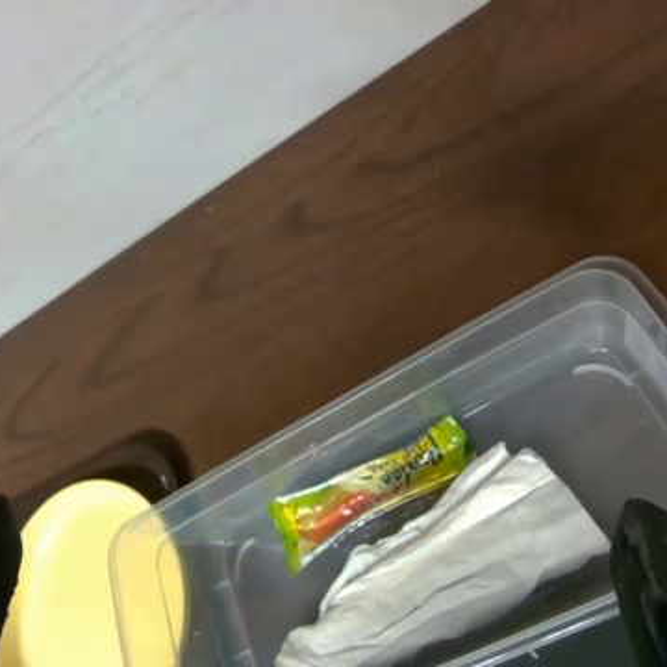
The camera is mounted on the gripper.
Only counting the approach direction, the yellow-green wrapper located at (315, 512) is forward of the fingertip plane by 21.3 cm.
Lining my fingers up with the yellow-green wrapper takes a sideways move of 0.3 cm right.
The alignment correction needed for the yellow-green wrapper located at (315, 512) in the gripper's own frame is 0.3 cm right and 17.9 cm down.
